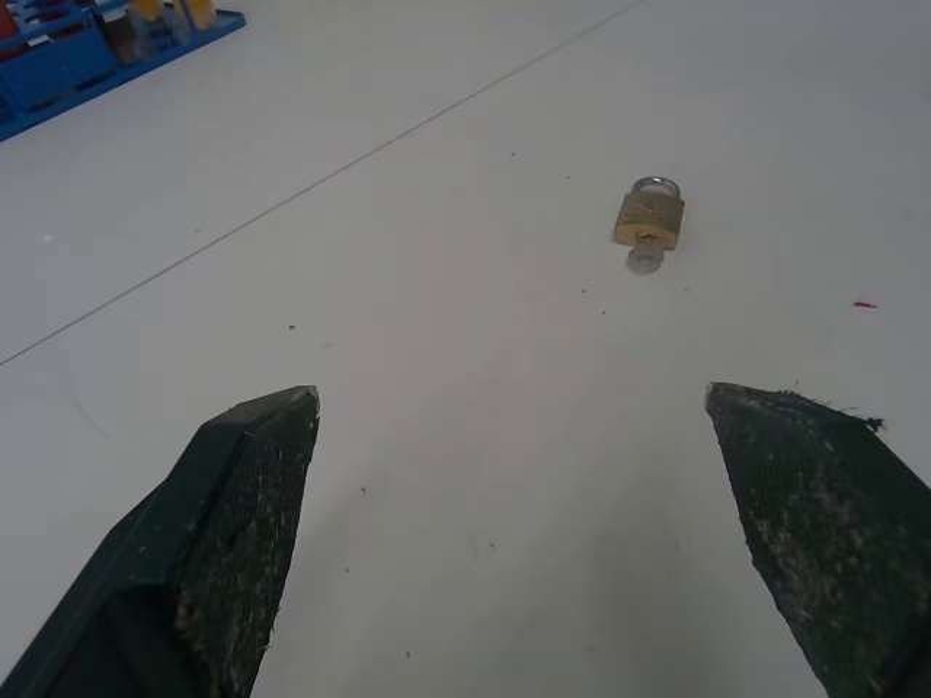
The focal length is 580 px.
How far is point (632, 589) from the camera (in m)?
0.127
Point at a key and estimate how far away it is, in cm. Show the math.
Location: (648, 261)
Opposite edges: (626, 259), (660, 263)
Apparent size = √((660 − 626)² + (263 − 259)²) = 34 px
Real size ≈ 1.3 cm
Depth = focal length × real size / apparent size = 580 × 1.3 / 34 = 22.2 cm
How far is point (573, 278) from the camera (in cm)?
21.1
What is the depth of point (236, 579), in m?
0.068
